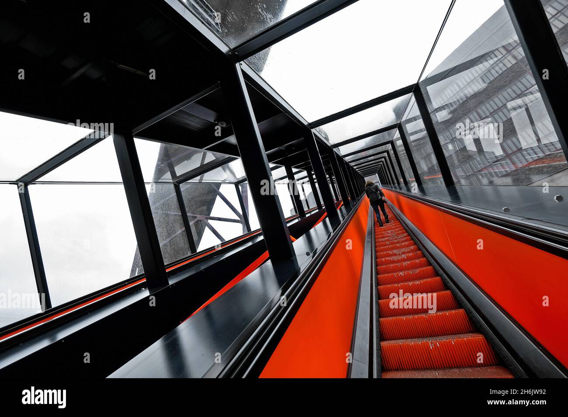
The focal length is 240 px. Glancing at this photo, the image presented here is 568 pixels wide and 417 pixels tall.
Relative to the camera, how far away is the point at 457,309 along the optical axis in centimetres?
274

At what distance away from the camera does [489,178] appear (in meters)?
3.96

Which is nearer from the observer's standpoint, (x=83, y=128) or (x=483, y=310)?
(x=483, y=310)

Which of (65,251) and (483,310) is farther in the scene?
(65,251)

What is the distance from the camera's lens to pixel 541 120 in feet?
8.10

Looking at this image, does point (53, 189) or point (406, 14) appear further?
point (53, 189)

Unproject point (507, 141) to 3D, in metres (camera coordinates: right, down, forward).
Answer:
(2.79, -0.83, 3.04)

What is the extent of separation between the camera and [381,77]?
5.08 meters

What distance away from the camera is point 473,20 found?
3.07 metres

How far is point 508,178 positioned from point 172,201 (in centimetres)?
912

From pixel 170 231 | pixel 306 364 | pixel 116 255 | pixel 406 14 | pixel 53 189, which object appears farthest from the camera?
pixel 170 231

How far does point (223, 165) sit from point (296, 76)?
16.0 ft

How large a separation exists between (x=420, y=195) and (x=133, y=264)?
8.13 m

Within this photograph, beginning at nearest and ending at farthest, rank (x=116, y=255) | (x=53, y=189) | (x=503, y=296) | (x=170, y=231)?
(x=503, y=296) < (x=53, y=189) < (x=116, y=255) < (x=170, y=231)

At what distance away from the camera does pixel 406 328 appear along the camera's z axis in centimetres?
261

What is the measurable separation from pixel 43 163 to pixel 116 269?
11.7 ft

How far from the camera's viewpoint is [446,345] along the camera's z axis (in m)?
2.11

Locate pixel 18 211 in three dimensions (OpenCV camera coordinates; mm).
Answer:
(-5196, 56, 4762)

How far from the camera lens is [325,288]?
2.18 meters

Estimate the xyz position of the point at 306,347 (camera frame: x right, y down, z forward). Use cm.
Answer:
(13, 83, 145)

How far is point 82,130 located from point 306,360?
163 inches

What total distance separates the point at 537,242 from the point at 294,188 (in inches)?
407

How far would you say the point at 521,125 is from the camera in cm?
275
